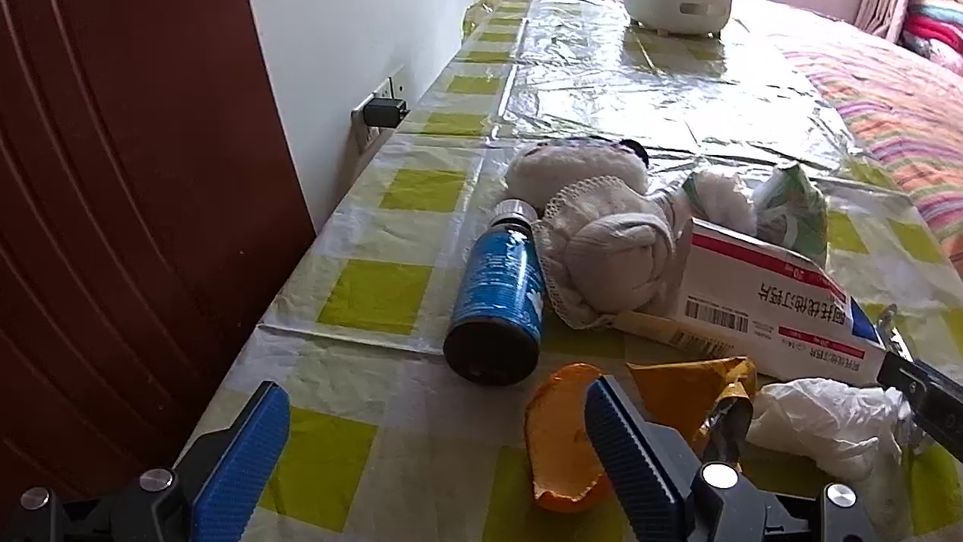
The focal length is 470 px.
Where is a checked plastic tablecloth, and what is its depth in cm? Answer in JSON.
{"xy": [377, 292], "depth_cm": 26.3}
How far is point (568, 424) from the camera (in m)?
0.16
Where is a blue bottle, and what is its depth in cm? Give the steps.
Position in the image: (503, 299)
Edges: (460, 282), (543, 303)
Span in pixels = sqrt((543 - 460)^2 + (303 - 282)^2) = 86 px
True span: about 3.8 cm
Distance from the camera = focal length * true span / span in pixels = 470 * 3.8 / 86 = 20.8 cm
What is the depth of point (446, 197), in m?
0.33
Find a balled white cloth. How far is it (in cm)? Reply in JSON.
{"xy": [613, 254], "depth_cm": 20.6}
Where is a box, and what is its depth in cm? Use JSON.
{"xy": [772, 307], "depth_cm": 18.5}
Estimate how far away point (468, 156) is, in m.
0.37
